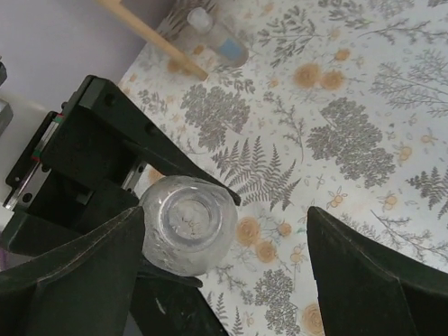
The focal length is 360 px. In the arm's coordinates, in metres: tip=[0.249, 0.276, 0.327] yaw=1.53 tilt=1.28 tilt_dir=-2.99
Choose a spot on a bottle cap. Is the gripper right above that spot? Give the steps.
Bottle cap: pixel (201, 20)
Where the gripper would land: (379, 266)
Offset right in the picture ≈ -0.170 m
Offset up in the picture ≈ 0.335 m
Picture right, in the arm's axes = (cos(yaw), sin(yaw)) = (cos(1.53), sin(1.53)) = (0.041, 0.999)
Picture up, in the arm's axes = (-sin(yaw), cos(yaw)) = (-0.999, 0.041)
Move = offset right × picture right + offset up × picture up = -0.170 × (0.041, 0.999) + 0.335 × (-0.999, 0.041) = (-0.342, -0.156) m
Goal = tip + move = (0.249, 0.276) + (-0.342, -0.156) = (-0.093, 0.120) m
Length of the move = √((-0.342)² + (-0.156)²) = 0.376 m
Lined up (within 0.02 m)? 0.376 ≥ 0.02, so no
